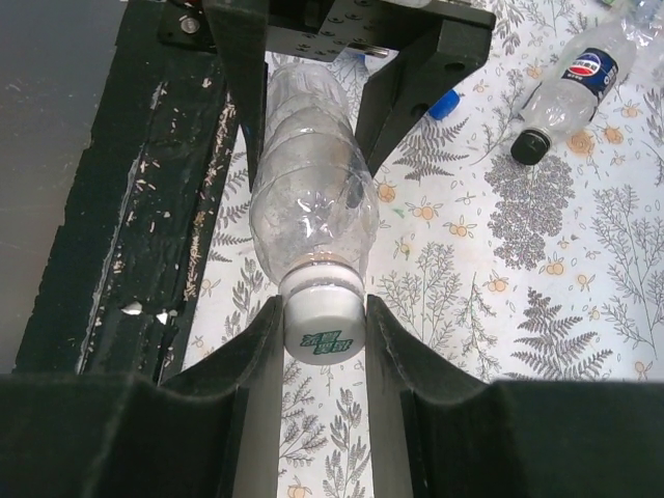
After mirroring the image left-to-right, which would appear higher, the dark cap at 531,145 or the white cap at 324,310?
[A] the dark cap [B] the white cap
[A] the dark cap
A lid slides in horizontally and hides the dark cap at 531,145 only after hiding the white cap at 324,310. From which side of the image does it enter: right or left?
[A] left [B] right
[A] left
One person says the dark cap at 531,145 is left of the white cap at 324,310 in the camera view; another says right. Which word did the mistaken person use: left or right?
[A] right [B] left
[B] left
